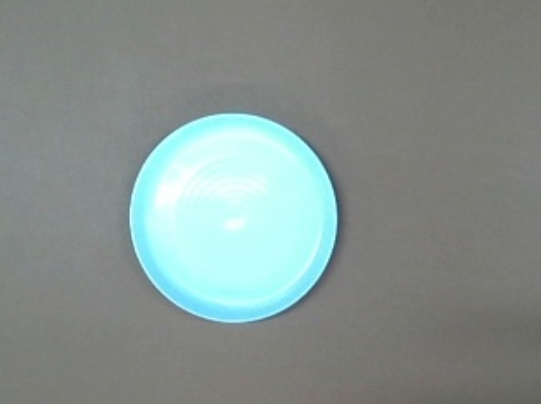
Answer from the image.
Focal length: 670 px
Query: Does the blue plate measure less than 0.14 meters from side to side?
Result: No
